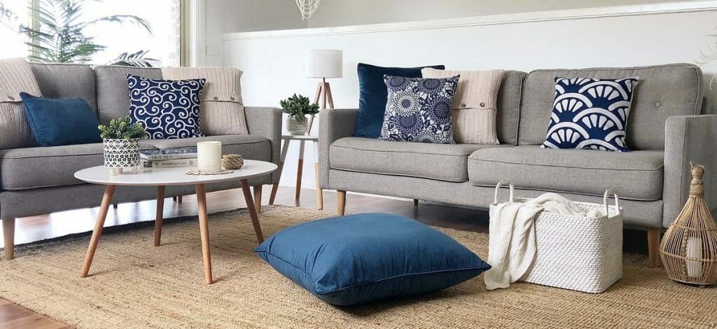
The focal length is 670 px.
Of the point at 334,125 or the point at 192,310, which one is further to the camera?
the point at 334,125

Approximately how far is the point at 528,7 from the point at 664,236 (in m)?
3.63

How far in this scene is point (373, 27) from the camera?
4.94 m

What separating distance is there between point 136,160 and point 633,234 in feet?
8.56

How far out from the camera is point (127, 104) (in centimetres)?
388

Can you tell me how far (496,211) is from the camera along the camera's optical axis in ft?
8.46

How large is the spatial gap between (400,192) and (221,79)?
4.67ft

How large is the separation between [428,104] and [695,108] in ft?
4.36

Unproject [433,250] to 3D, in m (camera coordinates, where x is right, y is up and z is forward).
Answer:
(0.26, -0.29, 2.29)

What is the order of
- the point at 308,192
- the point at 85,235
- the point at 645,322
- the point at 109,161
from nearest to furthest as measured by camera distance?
the point at 645,322
the point at 109,161
the point at 85,235
the point at 308,192

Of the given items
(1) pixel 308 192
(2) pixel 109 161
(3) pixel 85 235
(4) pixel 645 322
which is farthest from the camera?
(1) pixel 308 192

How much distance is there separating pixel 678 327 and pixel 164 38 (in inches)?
182

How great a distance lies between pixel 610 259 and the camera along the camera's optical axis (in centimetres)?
248

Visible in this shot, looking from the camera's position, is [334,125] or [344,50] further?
[344,50]

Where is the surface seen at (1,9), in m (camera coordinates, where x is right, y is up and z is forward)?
(-2.49, 1.08, 4.67)

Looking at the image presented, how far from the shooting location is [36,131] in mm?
3297

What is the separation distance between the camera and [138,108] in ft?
12.4

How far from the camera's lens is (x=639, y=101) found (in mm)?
3377

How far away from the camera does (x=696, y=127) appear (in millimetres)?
2734

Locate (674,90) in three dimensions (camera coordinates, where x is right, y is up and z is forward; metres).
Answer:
(1.56, 0.36, 3.30)

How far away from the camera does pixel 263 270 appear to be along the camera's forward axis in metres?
2.71

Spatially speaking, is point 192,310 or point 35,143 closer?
point 192,310

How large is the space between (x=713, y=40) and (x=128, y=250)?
10.4 feet
